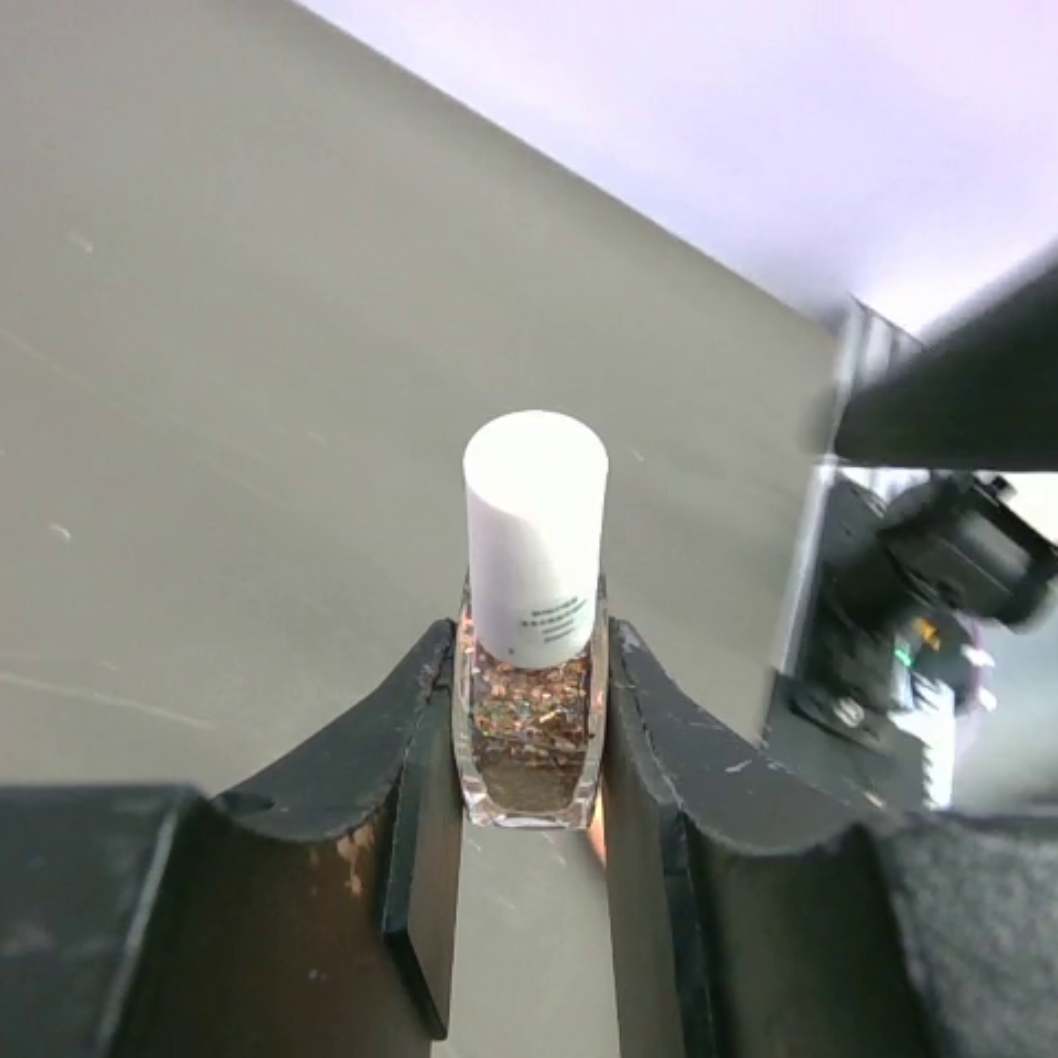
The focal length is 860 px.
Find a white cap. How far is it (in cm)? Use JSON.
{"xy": [532, 463], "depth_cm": 9.3}
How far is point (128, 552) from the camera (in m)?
0.413
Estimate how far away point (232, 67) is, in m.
0.611
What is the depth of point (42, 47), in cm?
55.2
